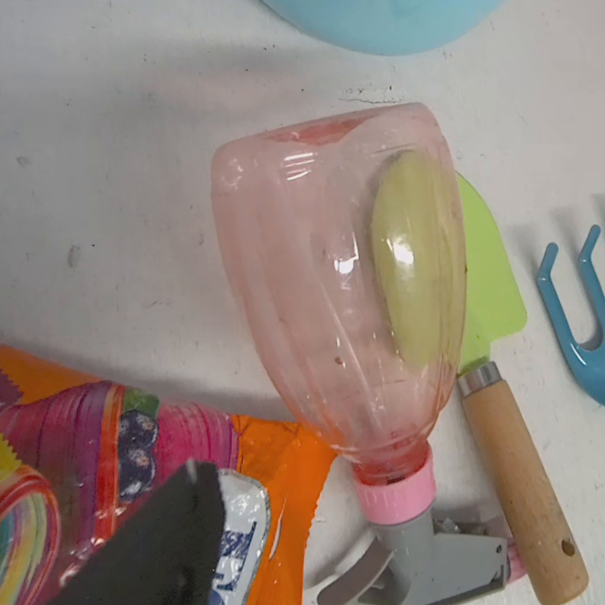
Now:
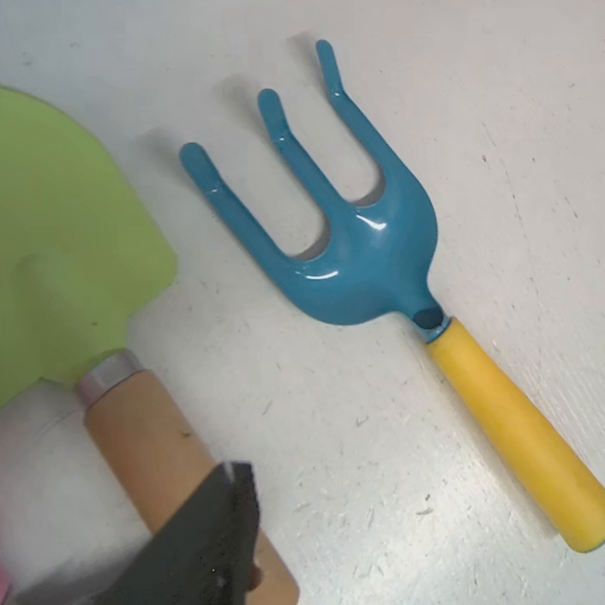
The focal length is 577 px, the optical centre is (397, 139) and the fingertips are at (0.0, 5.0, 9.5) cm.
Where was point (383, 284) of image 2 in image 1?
out of view
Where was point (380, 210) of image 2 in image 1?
out of view
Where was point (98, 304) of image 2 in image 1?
[478, 325]
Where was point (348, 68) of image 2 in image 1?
out of view
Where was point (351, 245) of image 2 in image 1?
out of view
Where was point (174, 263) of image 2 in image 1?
[524, 318]
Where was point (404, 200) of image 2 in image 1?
out of view
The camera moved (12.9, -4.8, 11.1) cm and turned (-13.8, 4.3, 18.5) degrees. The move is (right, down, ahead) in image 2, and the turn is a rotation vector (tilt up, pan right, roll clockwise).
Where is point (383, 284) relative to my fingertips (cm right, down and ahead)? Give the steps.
In image 1: out of view, so can't triangulate
Depth by eye ≈ 23.1 cm
Right of the camera ≈ -0.6 cm
Down from the camera ≈ 5.4 cm
Offset = (right, down, depth) - fingertips = (-0.6, 5.4, 23.1) - (0.0, 5.0, 9.5) = (-0.6, 0.4, 13.6) cm
Between the fingers? no
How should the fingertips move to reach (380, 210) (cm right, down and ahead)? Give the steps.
In image 1: out of view, so can't triangulate
Depth by eye ≈ 23.7 cm
Right of the camera ≈ -0.7 cm
Down from the camera ≈ 2.7 cm
Offset = (right, down, depth) - fingertips = (-0.7, 2.7, 23.7) - (0.0, 5.0, 9.5) = (-0.7, -2.3, 14.2) cm
Between the fingers? no
